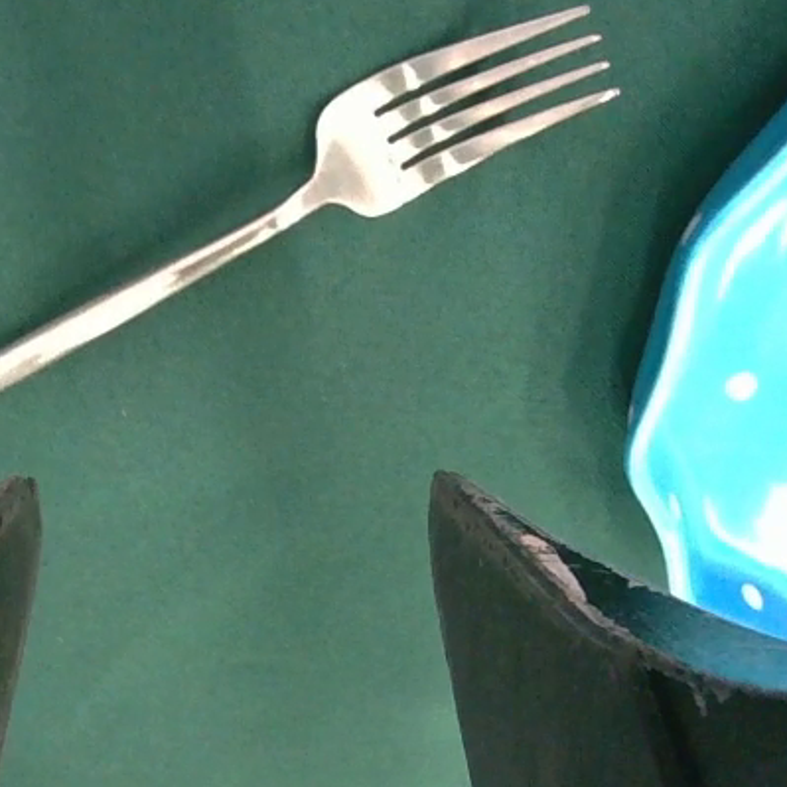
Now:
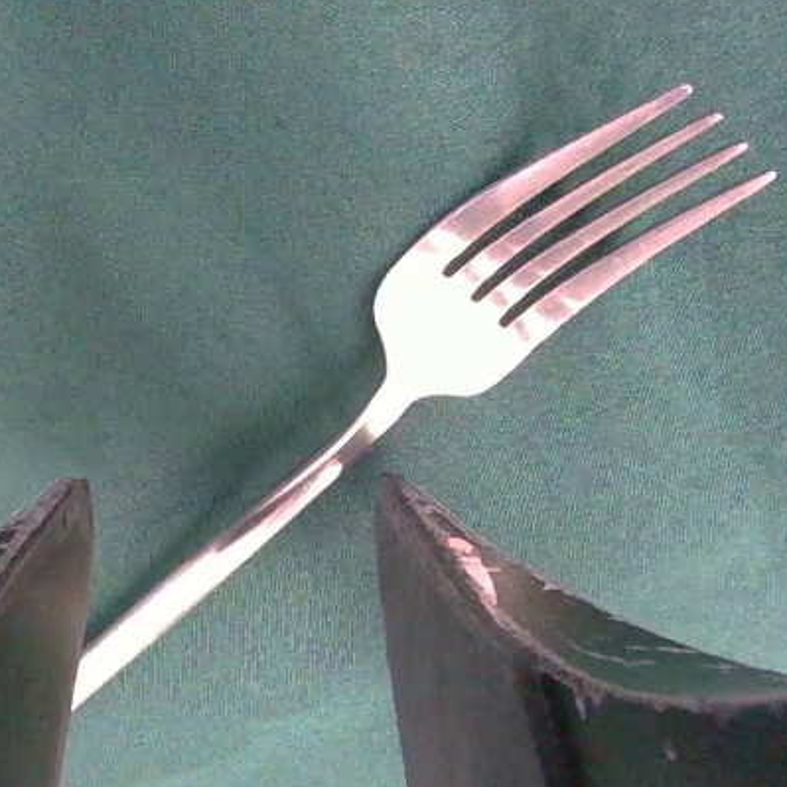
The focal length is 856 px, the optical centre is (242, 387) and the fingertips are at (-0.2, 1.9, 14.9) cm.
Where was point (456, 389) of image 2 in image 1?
[354, 206]
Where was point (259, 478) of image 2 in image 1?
[194, 233]
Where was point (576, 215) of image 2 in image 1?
[480, 92]
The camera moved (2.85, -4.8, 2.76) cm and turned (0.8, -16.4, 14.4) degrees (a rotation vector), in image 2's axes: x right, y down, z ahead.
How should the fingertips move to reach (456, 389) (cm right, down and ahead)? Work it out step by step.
Same point in image 1: (354, 206)
Lens distortion: small
With the camera's turn undone = (354, 206) rotated by (-0.8, 16.4, -14.4) degrees = (564, 149)
Shift in y = 149 - 389 = -240 px
Pixels from centre = 149 - 387 = -238 px
Depth = (focal length × move down - pixels from centre × move ahead) / shift = (856 × (-4.8) - (-238) × 2.76) / (-240) = (-4108.8 - (-656.88)) / (-240) = -3451.92 / (-240) = 14.4 cm
Right of the camera = (x - centre x) × depth / focal length = (456 - 242) × 14.4 / 856 = 3.6 cm
Down from the camera = (y - centre y) × depth / focal length = (389 - 387) × 14.4 / 856 = 0.0 cm
Offset = (right, down, depth) - fingertips = (3.6, 0.0, 14.4) - (-0.2, 1.9, 14.9) = (3.8, -1.9, -0.5) cm
Between the fingers? maybe
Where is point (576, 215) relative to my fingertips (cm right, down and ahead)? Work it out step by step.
Same point in image 1: (480, 92)
Lens distortion: small
With the camera's turn undone = (480, 92) rotated by (-0.8, 16.4, -14.4) degrees = (675, -17)
Shift in y = -17 - 215 = -232 px
Pixels from centre = -17 - 387 = -404 px
Depth = (focal length × move down - pixels from centre × move ahead) / shift = (856 × (-4.8) - (-404) × 2.76) / (-232) = (-4108.8 - (-1115.04)) / (-232) = -2993.76 / (-232) = 12.9 cm
Right of the camera = (x - centre x) × depth / focal length = (576 - 242) × 12.9 / 856 = 5.0 cm
Down from the camera = (y - centre y) × depth / focal length = (215 - 387) × 12.9 / 856 = -2.6 cm
Offset = (right, down, depth) - fingertips = (5.0, -2.6, 12.9) - (-0.2, 1.9, 14.9) = (5.2, -4.5, -2.0) cm
Between the fingers? no
